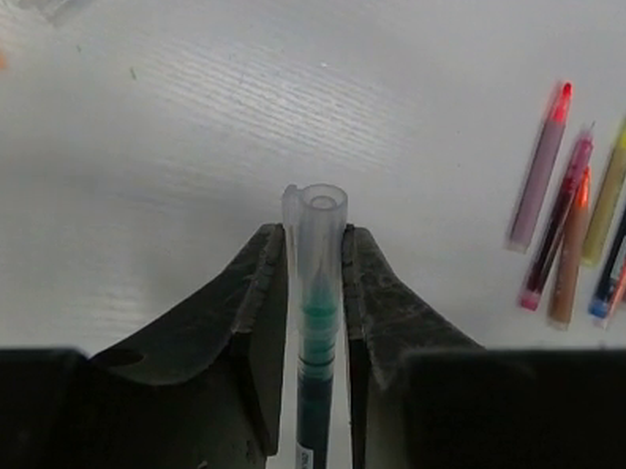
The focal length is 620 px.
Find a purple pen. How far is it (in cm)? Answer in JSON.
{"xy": [536, 182], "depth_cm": 36.5}
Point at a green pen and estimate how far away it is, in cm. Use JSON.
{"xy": [625, 142], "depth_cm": 40.3}
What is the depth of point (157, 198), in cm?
26.2
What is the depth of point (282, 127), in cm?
28.5
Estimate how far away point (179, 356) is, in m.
0.074
